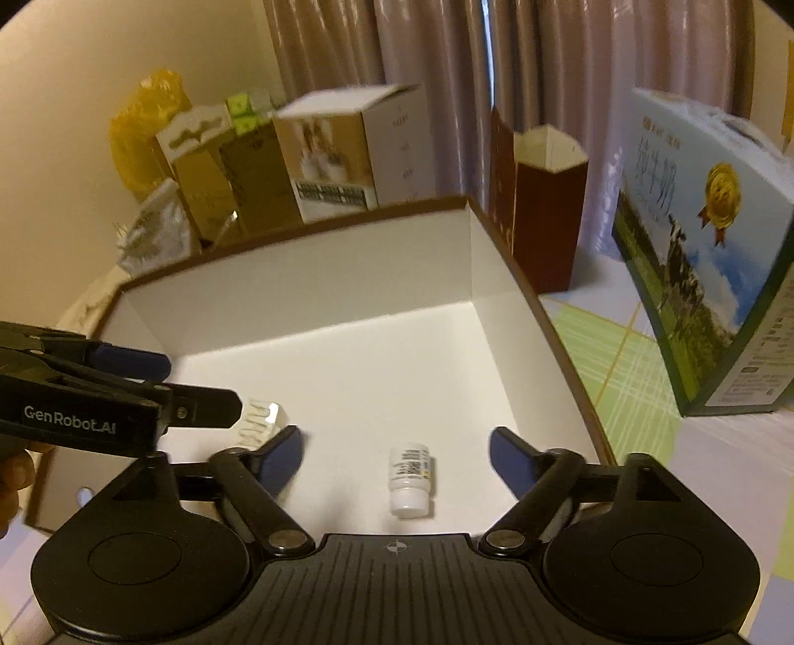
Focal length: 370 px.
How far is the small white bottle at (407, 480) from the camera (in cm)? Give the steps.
Actual span ≈ 2.7 cm
Opposite edges: (388, 480), (430, 480)
Apparent span = 430 - 388 = 42 px
Distance = focal length * actual span / apparent span = 370 * 2.7 / 42 = 23.8 cm
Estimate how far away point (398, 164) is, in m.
0.39
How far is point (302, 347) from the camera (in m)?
0.36
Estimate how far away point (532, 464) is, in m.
0.10
